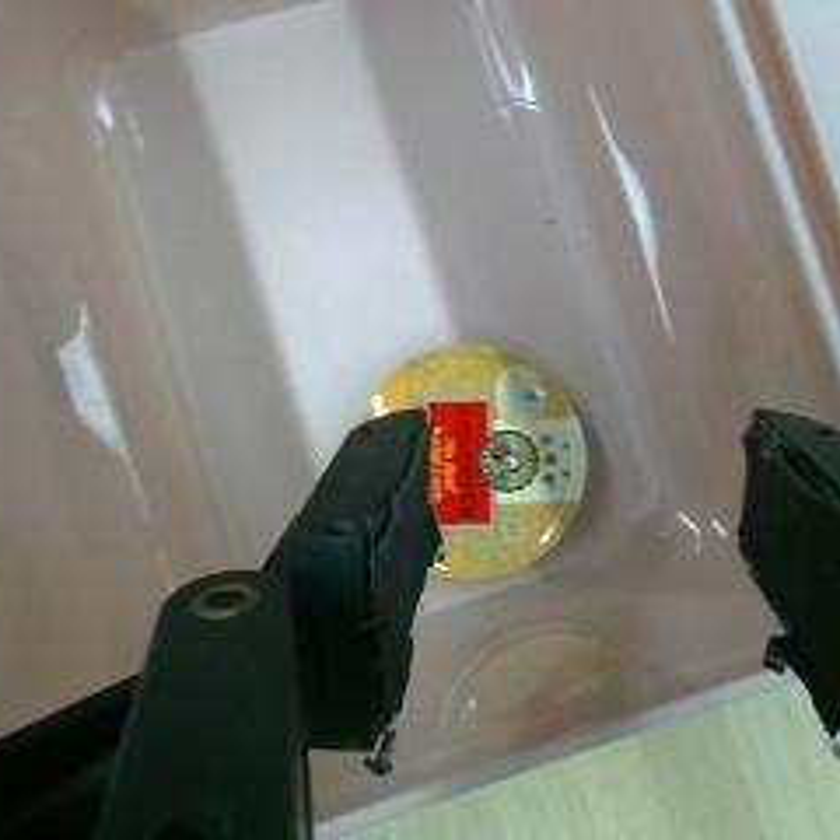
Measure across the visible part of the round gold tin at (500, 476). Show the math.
Real size ~ 6.6 cm
Endpoints: (445, 353), (536, 557)
Size in the image = sqrt((536 - 445)**2 + (557 - 353)**2) = 223 px
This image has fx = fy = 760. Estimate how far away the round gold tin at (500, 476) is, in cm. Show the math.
Distance = focal length * real size / size in the image = 760 * 6.6 / 223 = 22.5 cm
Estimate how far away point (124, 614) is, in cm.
23.0
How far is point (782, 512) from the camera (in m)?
0.087
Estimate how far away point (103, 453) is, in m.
0.228
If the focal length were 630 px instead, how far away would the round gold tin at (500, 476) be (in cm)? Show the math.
Distance = focal length * real size / size in the image = 630 * 6.6 / 223 = 18.6 cm
